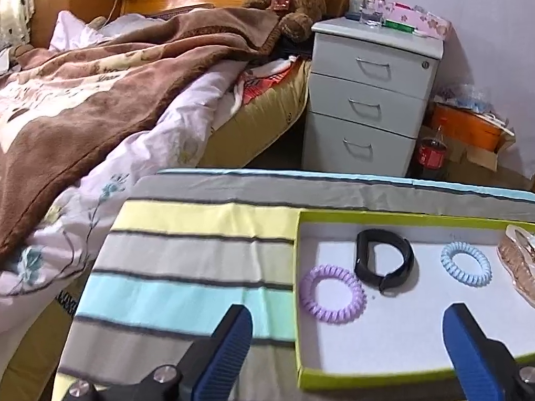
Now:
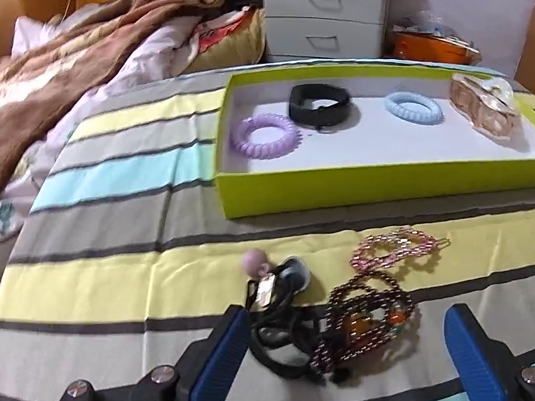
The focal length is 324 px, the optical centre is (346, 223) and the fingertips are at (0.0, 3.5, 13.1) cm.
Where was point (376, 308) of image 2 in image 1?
out of view
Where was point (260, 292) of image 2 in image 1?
out of view
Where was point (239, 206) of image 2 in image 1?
[313, 385]
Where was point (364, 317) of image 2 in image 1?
out of view
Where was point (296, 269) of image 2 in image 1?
out of view
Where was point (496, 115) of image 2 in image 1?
out of view
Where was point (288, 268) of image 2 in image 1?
out of view
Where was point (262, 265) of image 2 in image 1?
out of view
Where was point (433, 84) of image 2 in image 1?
[486, 233]
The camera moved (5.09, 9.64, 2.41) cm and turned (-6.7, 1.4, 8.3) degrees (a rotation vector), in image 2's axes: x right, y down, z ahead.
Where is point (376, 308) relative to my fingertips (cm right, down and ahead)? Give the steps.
Same point in image 1: out of view, so can't triangulate
Depth ≈ 15.4 cm
Right of the camera ≈ 1.5 cm
Down from the camera ≈ 4.2 cm
From the fingertips = (right, down, depth) - fingertips = (1.5, 4.2, 15.4) - (0.0, 3.5, 13.1) = (1.5, 0.7, 2.3) cm
Between the fingers? no
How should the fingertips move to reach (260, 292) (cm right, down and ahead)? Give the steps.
Same point in image 1: out of view, so can't triangulate
Depth ≈ 15.1 cm
Right of the camera ≈ -4.2 cm
Down from the camera ≈ 3.3 cm
From the fingertips = (right, down, depth) - fingertips = (-4.2, 3.3, 15.1) - (0.0, 3.5, 13.1) = (-4.2, -0.2, 2.0) cm
Between the fingers? no
